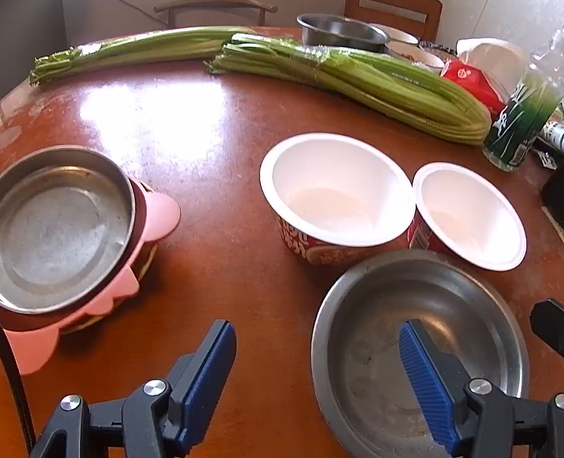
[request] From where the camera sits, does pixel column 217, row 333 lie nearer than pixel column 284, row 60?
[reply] yes
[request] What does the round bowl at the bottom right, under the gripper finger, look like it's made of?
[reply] Shiny metal, probably stainless steel
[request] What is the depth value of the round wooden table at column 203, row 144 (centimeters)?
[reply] 30.2 cm
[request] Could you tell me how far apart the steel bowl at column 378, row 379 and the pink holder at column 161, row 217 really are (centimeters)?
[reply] 17.8 cm
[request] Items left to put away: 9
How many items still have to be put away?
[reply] There are 9 items left to put away.
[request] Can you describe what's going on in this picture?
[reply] A gripper with two blue-padded fingers is held over a reddish-brown table with metal bowls, white-lined tubs, a pink scalloped item and bunches of celery on it.
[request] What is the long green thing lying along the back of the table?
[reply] It is celery, laid out in long leafy-green bunches.
